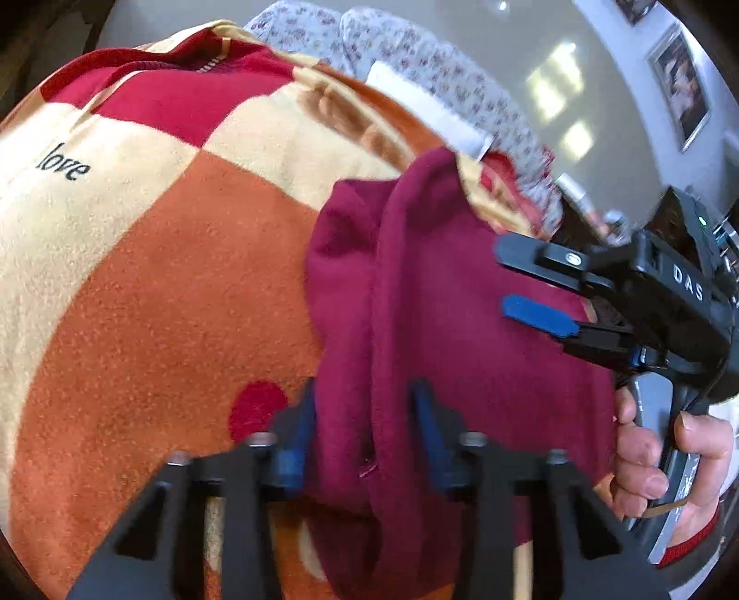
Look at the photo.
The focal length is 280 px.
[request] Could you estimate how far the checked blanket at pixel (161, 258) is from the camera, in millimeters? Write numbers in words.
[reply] ninety-five millimetres
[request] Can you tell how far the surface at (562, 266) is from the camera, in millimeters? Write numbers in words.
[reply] one hundred one millimetres
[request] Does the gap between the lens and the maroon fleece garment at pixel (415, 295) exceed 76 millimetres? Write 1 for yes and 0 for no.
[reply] 1
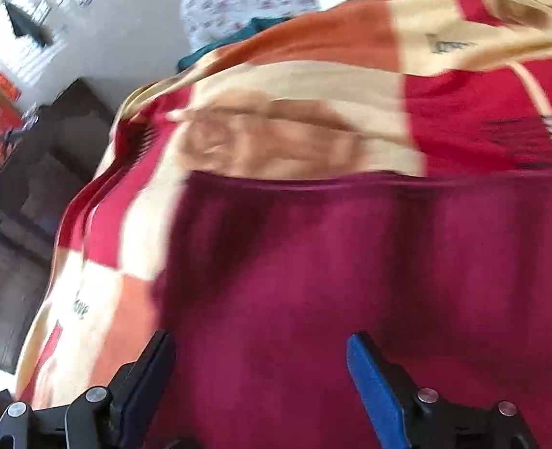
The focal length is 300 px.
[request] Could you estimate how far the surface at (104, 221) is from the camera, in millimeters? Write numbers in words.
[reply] two hundred ninety-nine millimetres
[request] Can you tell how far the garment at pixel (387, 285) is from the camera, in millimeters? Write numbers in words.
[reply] one hundred twenty-five millimetres
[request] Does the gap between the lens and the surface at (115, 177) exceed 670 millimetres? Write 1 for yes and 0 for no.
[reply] 0
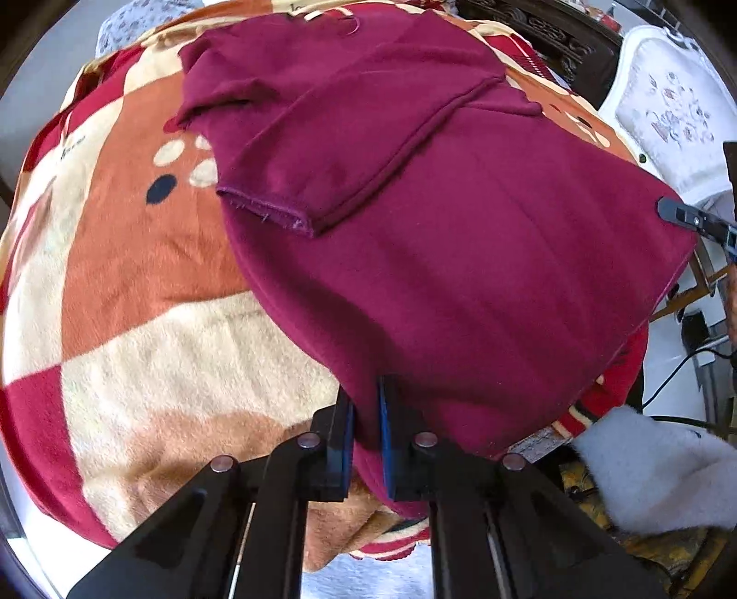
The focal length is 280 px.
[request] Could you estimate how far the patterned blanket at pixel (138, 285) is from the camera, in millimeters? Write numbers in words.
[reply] one hundred thirty-two millimetres
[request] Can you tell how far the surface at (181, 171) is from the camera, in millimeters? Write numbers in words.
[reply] one hundred sixty-four millimetres
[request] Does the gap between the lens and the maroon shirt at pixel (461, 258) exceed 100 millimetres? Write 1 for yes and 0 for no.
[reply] 1
